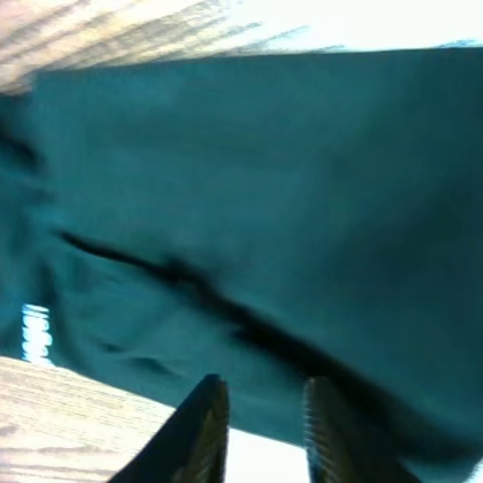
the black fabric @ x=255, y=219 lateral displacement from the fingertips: 0.5 cm left
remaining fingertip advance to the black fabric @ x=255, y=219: 11.6 cm
